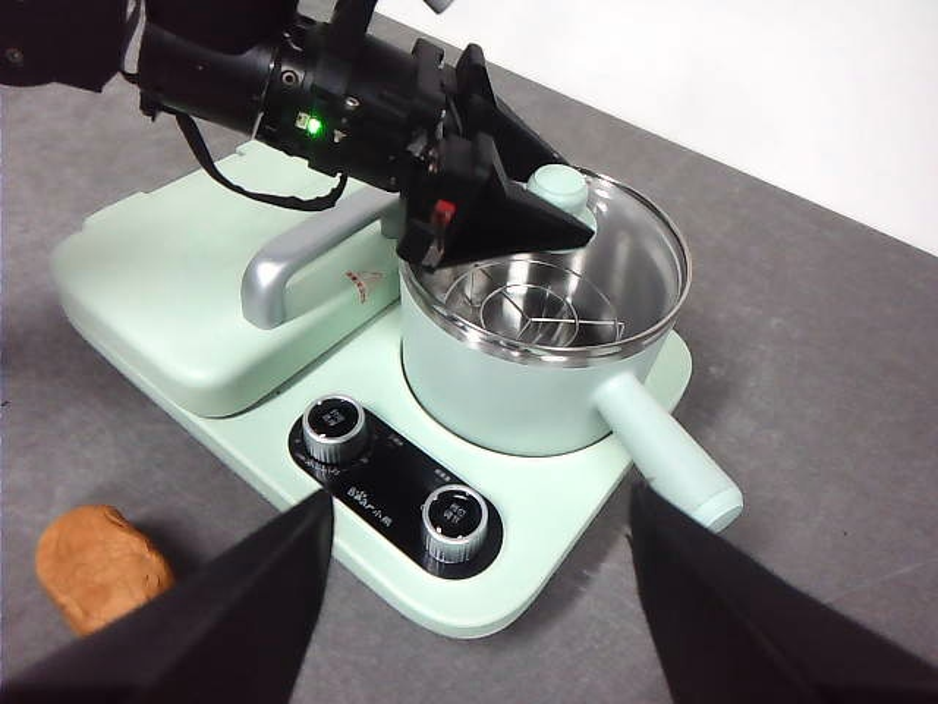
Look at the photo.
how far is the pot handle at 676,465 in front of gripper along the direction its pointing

Approximately 15.9 centimeters

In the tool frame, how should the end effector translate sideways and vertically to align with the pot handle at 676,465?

Right by 8.9 centimeters and down by 8.7 centimeters

